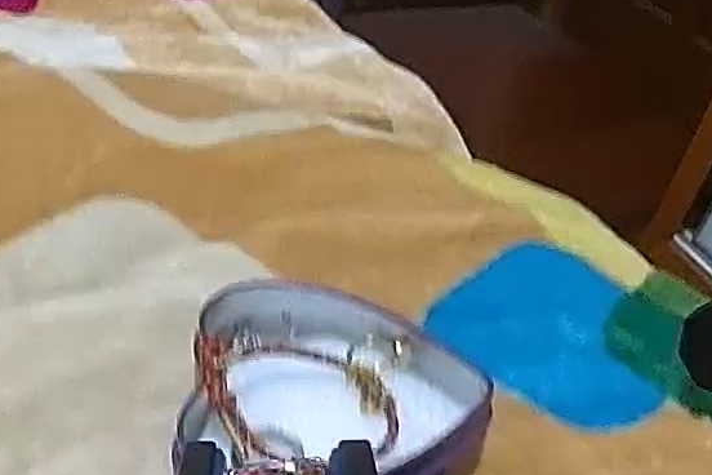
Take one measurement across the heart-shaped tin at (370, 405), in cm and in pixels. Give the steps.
Physical span ≈ 9.2 cm
Edges: (195, 365), (486, 432)
Apparent span = √((486 − 195)² + (432 − 365)²) = 299 px
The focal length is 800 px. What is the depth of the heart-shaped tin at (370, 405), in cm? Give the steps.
Depth = focal length × physical span / apparent span = 800 × 9.2 / 299 = 24.6 cm
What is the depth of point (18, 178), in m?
0.33
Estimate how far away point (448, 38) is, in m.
1.97
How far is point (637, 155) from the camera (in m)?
1.70
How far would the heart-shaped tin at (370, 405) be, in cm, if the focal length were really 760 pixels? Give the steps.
Depth = focal length × physical span / apparent span = 760 × 9.2 / 299 = 23.4 cm
